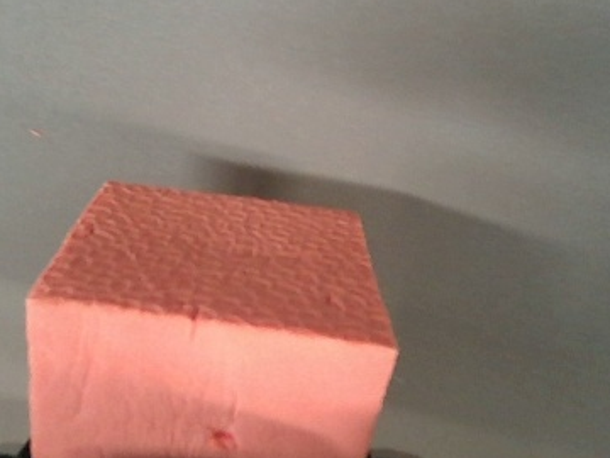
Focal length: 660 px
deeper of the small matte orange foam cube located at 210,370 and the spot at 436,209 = spot at 436,209
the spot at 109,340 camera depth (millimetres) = 105
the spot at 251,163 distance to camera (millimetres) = 191
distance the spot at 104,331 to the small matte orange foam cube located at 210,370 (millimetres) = 19
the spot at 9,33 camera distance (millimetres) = 187
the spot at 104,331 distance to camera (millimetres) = 105
